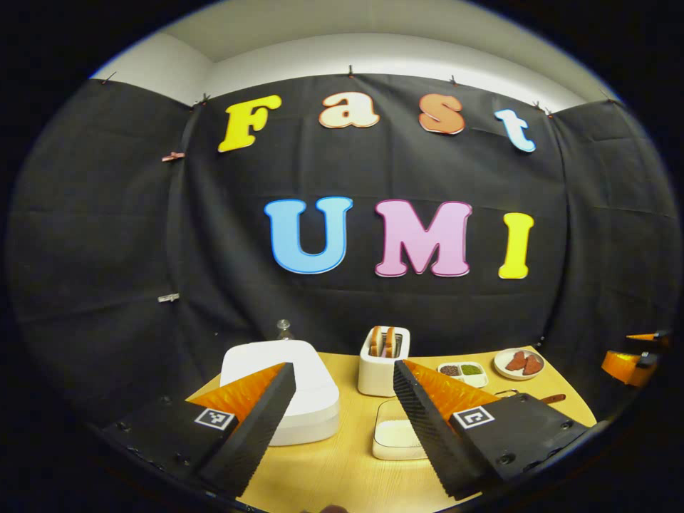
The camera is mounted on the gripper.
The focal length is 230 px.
### What is the distance between the white rice cooker at [312, 404] and point [355, 115], measured point to point? Answer in mm. Just the number.
1018

### Tell me how far into the scene point [483, 194] sits, measured from the camera. Answer in mm. Just the number.
681

### Camera-to-point [339, 272] range? Answer in mm. Just the number.
821

